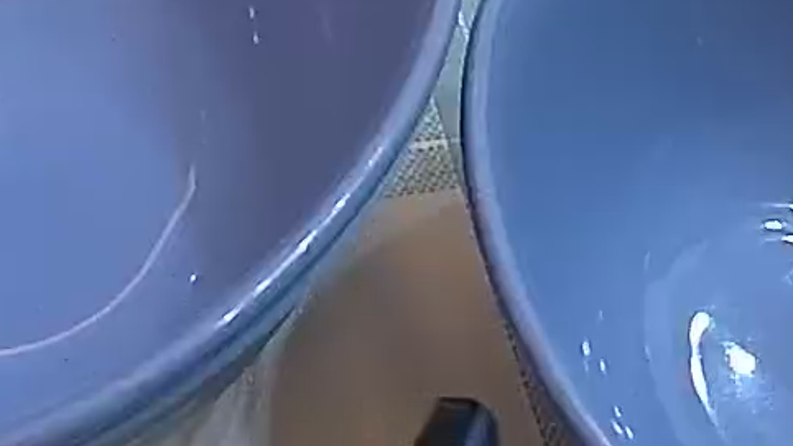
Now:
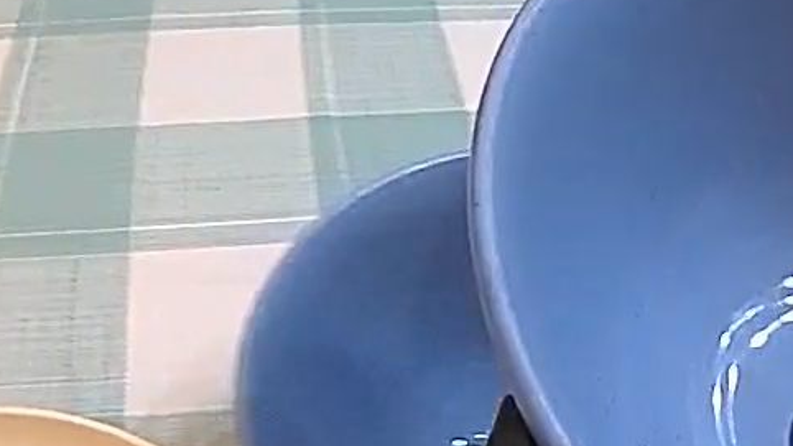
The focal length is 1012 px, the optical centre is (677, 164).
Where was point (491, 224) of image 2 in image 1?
moved
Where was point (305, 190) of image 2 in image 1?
out of view
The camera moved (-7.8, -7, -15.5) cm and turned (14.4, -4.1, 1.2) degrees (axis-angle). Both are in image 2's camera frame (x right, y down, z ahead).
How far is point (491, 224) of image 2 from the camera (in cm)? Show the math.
Same point in image 1: it moved, so can't triangulate
Estimated depth ~ 12.6 cm
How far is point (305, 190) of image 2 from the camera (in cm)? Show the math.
Same point in image 1: out of view, so can't triangulate
Estimated depth ~ 45.6 cm
